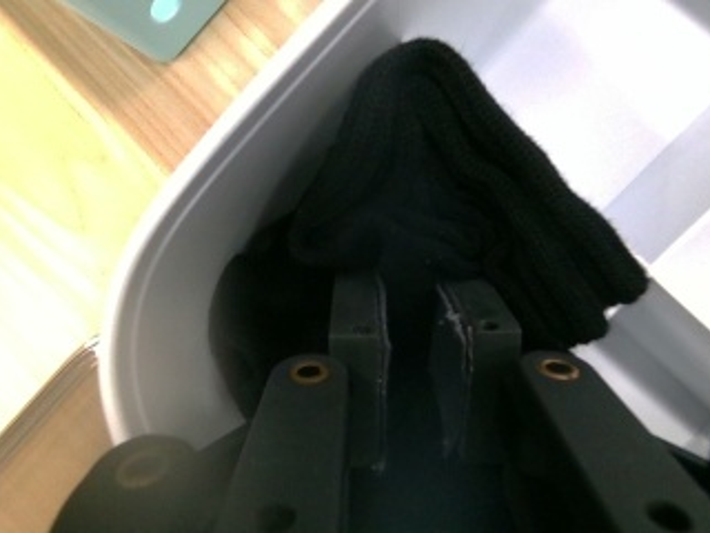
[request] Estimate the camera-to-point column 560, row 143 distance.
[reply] It's about 5.3 inches away.
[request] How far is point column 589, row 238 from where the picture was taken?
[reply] Estimated at 2.8 inches.
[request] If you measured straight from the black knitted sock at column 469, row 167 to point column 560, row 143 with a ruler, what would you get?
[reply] Close to 2.8 inches.
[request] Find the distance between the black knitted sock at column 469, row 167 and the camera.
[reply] Approximately 3.1 inches.
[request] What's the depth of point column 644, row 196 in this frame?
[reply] Point column 644, row 196 sits about 4.8 inches away.
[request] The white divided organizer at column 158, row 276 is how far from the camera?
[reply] About 3.1 inches.
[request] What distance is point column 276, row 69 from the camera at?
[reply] Maybe 2.7 inches.
